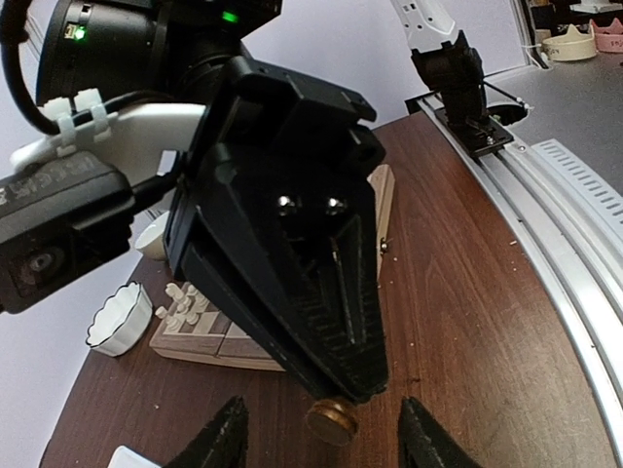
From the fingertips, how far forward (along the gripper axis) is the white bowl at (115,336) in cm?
24.6

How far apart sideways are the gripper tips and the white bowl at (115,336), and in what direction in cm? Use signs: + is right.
-30.5

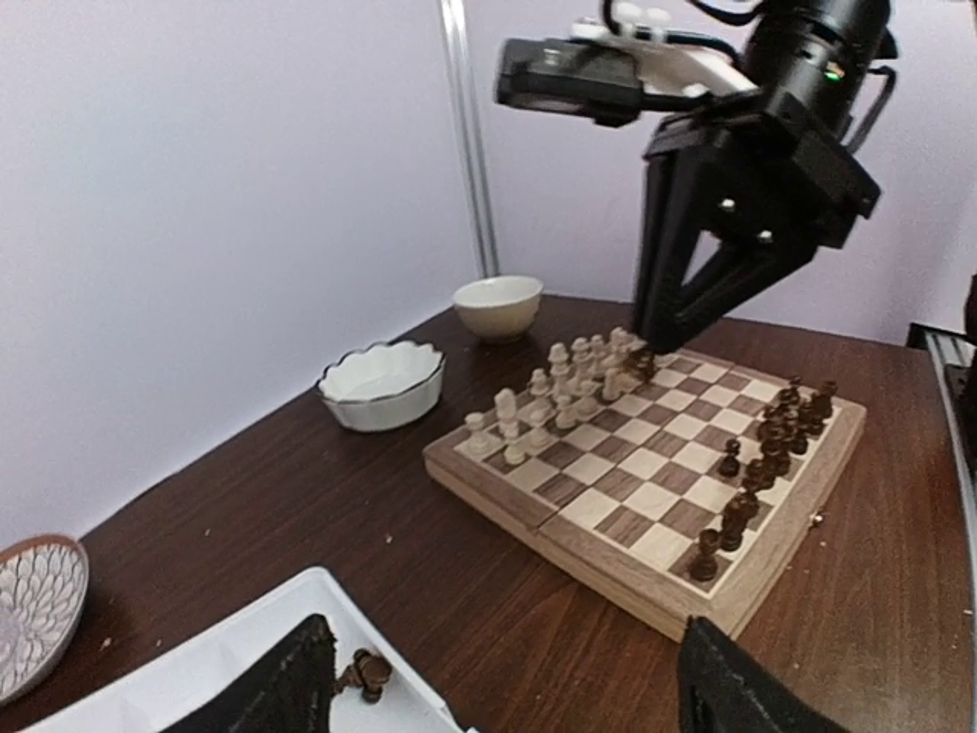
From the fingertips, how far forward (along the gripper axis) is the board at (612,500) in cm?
21.8

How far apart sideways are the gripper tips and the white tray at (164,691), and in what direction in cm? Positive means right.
-21.1

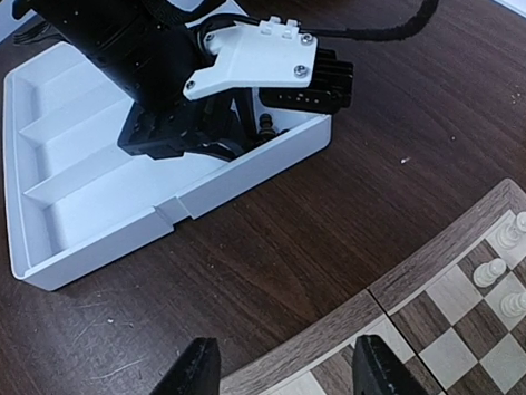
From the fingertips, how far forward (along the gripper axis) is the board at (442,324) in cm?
8.4

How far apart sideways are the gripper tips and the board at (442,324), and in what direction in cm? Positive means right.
10.0

